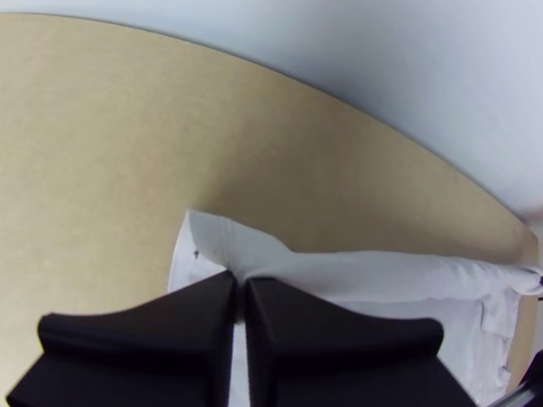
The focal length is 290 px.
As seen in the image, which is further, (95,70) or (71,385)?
(95,70)

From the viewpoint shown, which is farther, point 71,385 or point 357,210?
point 357,210

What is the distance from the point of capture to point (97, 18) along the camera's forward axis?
180 mm

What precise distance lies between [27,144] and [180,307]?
176 millimetres

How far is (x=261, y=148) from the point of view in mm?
215

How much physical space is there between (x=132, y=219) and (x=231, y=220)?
0.209 feet

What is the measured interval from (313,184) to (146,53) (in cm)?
17.1

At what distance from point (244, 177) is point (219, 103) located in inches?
2.42

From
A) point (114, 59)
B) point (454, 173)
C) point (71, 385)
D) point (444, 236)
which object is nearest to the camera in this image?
point (71, 385)

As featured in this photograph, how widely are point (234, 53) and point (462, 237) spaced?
0.350 meters

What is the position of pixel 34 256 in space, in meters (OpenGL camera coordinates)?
(-0.145, -0.034, -0.131)

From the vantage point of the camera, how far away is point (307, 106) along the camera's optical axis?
245 mm

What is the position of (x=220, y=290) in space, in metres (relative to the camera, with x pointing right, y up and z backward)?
(-0.015, -0.026, -0.081)

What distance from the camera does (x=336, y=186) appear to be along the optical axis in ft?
0.782

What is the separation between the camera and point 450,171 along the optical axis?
13.21 inches

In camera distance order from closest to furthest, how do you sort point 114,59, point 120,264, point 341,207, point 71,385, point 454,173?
point 71,385, point 120,264, point 114,59, point 341,207, point 454,173

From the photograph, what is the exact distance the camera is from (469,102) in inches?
9.86

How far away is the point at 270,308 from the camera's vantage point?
0.063m

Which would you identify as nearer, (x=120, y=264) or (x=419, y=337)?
(x=419, y=337)

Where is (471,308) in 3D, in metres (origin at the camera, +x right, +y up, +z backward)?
(0.280, -0.143, -0.306)

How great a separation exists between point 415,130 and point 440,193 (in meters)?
0.085

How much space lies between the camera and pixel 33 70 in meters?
0.148

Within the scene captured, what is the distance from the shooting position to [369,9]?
17.3 centimetres
